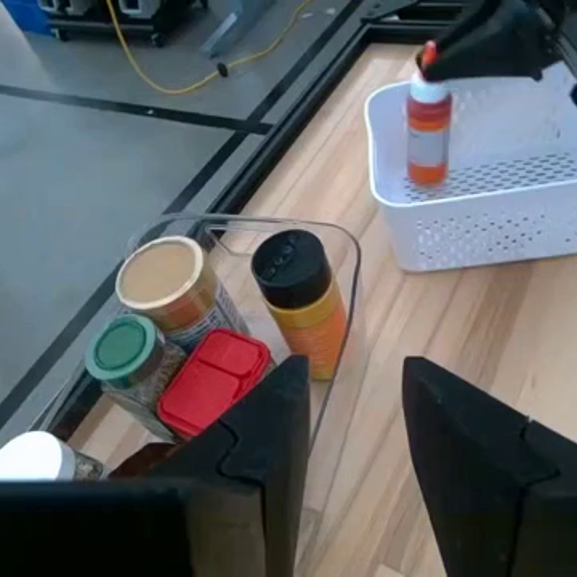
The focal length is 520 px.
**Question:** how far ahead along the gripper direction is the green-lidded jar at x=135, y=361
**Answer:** Around 0.161 m.

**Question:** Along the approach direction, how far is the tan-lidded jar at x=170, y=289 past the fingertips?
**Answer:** Around 0.195 m.

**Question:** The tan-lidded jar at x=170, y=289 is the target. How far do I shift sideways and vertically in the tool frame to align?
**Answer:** Left: 0.095 m / down: 0.048 m.

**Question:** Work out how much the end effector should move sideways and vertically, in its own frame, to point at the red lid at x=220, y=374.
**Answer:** Left: 0.064 m / down: 0.091 m.

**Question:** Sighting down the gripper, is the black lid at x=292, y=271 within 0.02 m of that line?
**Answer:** No.

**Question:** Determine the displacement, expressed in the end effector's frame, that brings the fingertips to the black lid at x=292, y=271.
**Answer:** Left: 0.022 m / down: 0.034 m / forward: 0.185 m.

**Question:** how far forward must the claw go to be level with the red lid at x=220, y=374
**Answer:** Around 0.169 m.

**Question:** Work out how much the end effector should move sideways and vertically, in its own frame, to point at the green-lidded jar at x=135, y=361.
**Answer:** Left: 0.109 m / down: 0.079 m.

